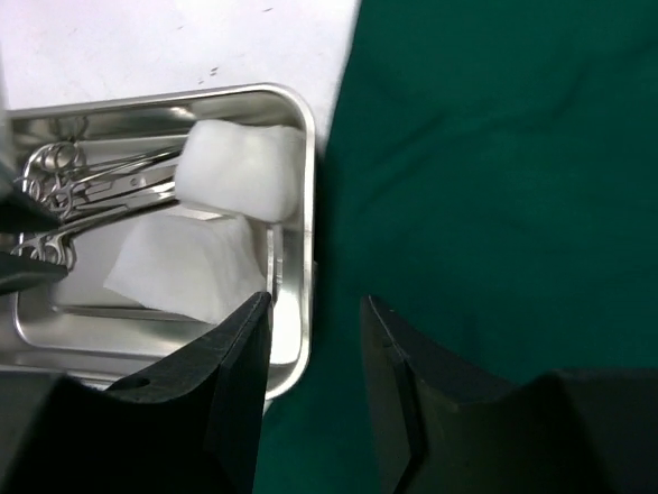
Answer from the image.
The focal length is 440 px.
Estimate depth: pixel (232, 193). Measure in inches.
9.4 inches
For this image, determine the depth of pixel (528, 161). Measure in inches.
9.0 inches
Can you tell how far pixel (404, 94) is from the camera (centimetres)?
24.7 centimetres
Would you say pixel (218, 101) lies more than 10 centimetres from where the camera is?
yes
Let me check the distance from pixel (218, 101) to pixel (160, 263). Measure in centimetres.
9.4 centimetres
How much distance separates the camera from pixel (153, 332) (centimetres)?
27.8 centimetres
